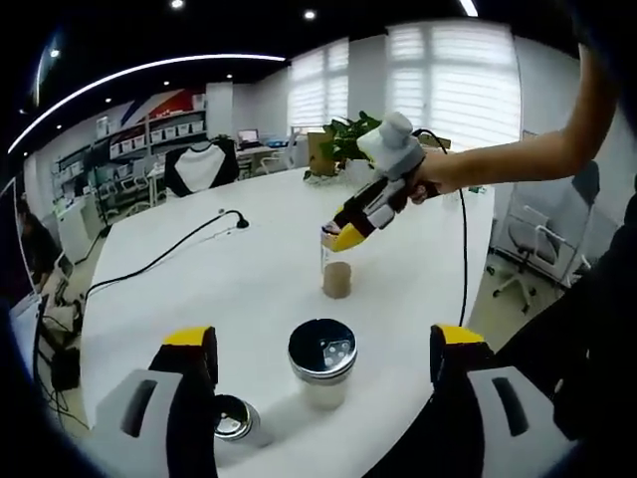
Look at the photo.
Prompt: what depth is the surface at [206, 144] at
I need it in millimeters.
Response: It's roughly 1024 millimeters from the lens.

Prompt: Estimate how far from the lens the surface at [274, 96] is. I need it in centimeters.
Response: Roughly 384.6 centimeters.

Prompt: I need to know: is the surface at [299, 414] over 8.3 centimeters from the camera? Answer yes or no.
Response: Yes.

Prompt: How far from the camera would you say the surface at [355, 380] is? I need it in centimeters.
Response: Depth: 21.8 centimeters.

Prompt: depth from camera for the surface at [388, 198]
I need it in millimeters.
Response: 254 millimeters from the camera.

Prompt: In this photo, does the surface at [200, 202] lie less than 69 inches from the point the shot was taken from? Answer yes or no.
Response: Yes.

